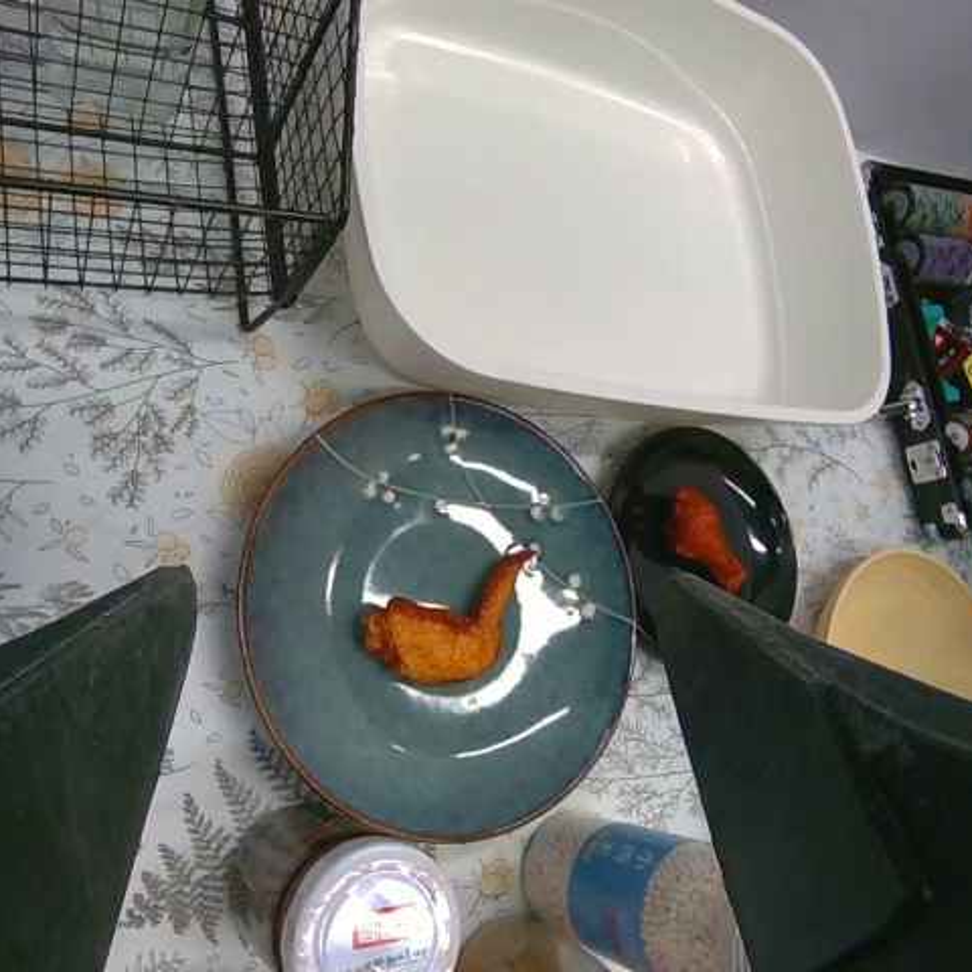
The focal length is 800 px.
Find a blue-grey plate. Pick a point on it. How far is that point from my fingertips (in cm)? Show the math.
Where the fingertips would meet: pixel (426, 589), depth ≈ 14.9 cm
Blue-grey plate: pixel (401, 501), depth ≈ 39.5 cm
Forward = object depth − fingertip depth = 39.5 − 14.9 = 24.6 cm
Right of the fingertips ≈ -1.4 cm
Down from the fingertips ≈ -1.4 cm
Total distance = √(forward² + right² + down²) = √(24.6² + (-1.4)² + (-1.4)²) = 24.7 cm
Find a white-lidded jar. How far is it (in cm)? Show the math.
Pixel: (375, 906)
Edge pixels: (286, 904), (456, 904)
Size in the image = 456 − 286 = 170 px
True size ≈ 5.9 cm
Distance = focal length × true size ÷ size in the image = 800 × 5.9 ÷ 170 = 27.8 cm
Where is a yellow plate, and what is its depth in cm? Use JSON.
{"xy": [902, 612], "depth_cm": 55.9}
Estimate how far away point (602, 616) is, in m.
0.42
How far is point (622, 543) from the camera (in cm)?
42.9
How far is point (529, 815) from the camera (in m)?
0.37
